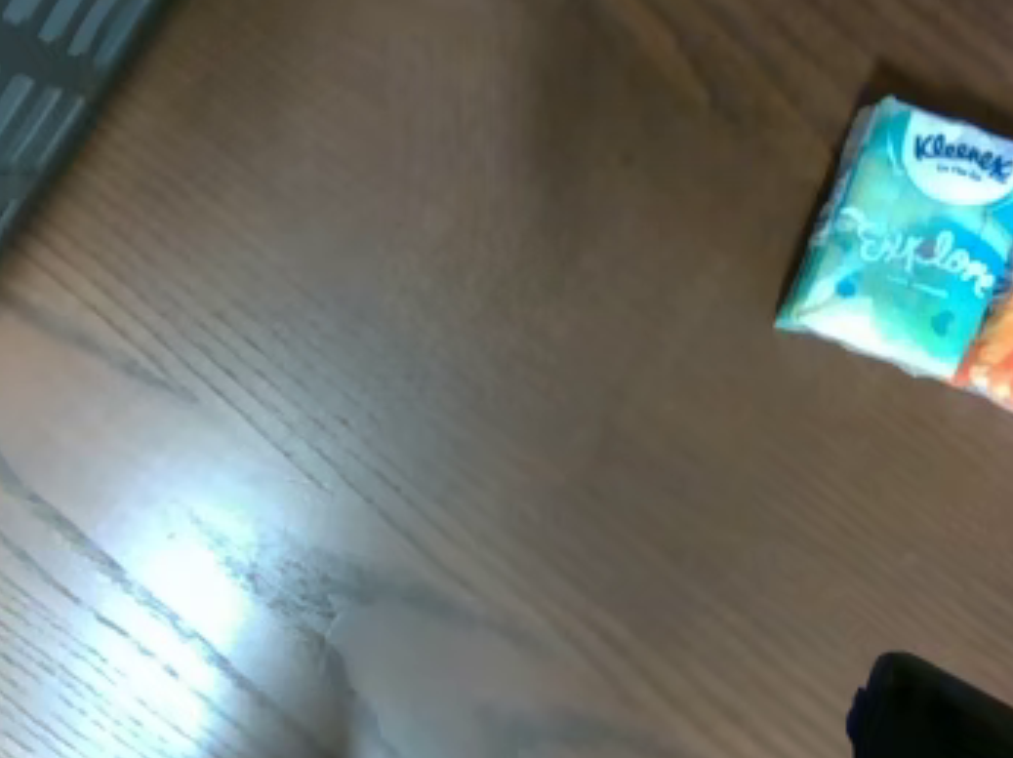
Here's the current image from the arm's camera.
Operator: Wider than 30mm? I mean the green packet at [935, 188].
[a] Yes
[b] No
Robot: [a] Yes
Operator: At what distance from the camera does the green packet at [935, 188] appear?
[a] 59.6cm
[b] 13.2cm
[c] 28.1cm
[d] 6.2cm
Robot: [c] 28.1cm
